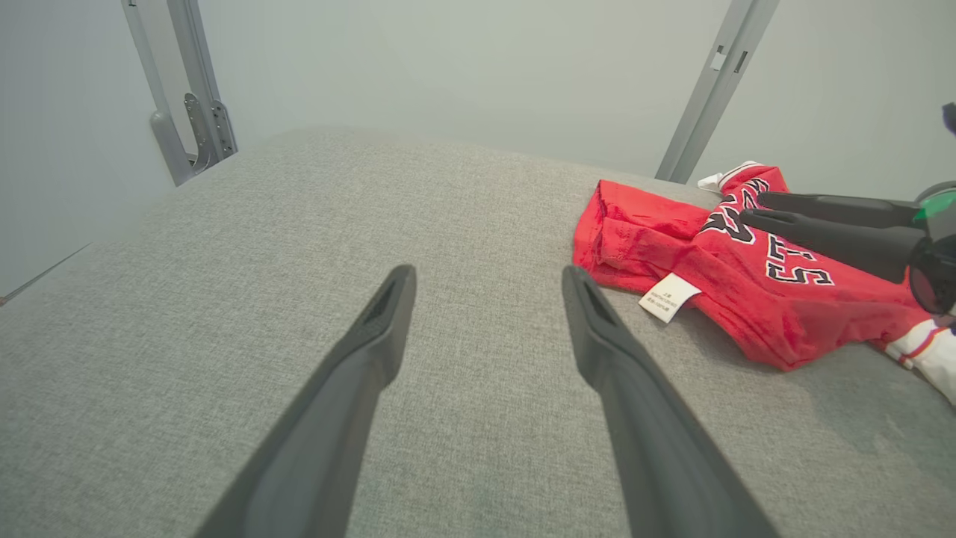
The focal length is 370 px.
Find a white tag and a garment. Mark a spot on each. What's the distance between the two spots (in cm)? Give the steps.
White tag: pixel (662, 301), depth ≈ 24.0 cm
Garment: pixel (665, 236), depth ≈ 25.3 cm
Difference in the image plane ≈ 4.4 cm
Depth difference = 25.3 - 24.0 = 1.3 cm
Total distance = √(difference in the image plane² + depth difference²) = √(4.4² + 1.3²) = 4.6 cm
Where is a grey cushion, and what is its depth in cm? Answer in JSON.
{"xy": [167, 338], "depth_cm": 18.9}
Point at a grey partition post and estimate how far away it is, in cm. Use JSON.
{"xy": [732, 53], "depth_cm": 60.7}
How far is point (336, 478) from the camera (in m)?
0.061
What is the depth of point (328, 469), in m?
0.060
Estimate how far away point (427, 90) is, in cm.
69.3
